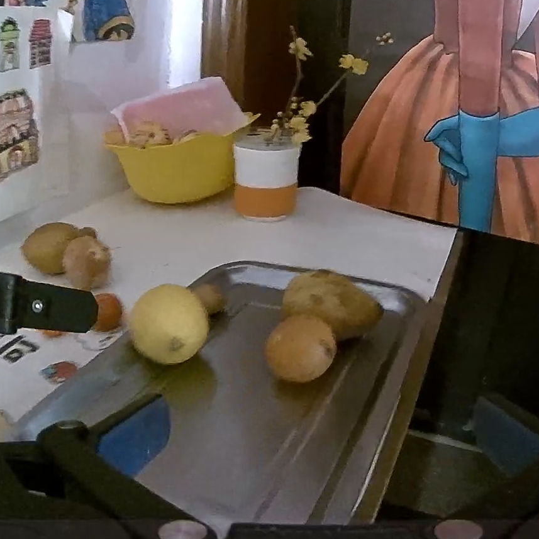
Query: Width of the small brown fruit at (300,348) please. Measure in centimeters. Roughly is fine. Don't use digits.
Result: five centimetres
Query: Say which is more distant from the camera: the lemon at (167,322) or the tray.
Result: the lemon
